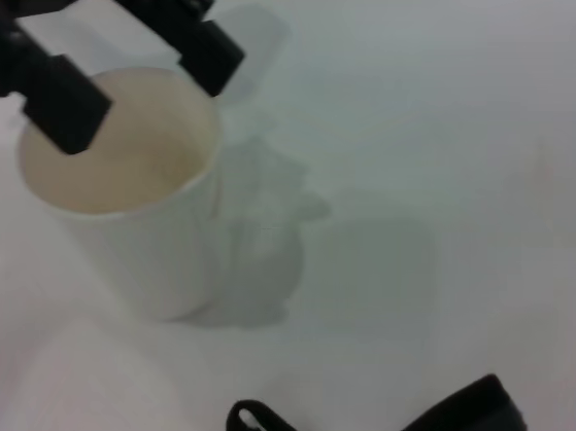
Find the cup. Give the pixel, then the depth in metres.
[136, 217], 0.20 m
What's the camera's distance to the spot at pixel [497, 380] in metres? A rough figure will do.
Estimated at 0.24 m.
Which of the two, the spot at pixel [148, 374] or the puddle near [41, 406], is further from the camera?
I don't see the puddle anywhere in the frame.
